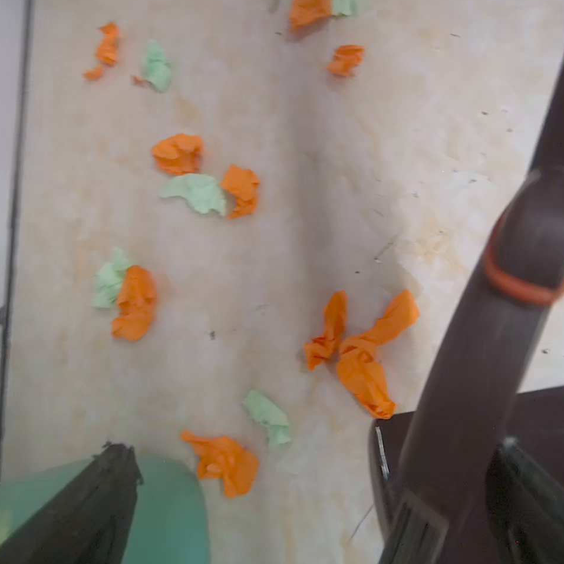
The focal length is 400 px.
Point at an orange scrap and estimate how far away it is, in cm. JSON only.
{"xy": [229, 462], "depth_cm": 35.5}
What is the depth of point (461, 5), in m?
0.377
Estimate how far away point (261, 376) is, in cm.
37.5
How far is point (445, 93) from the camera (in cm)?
36.7
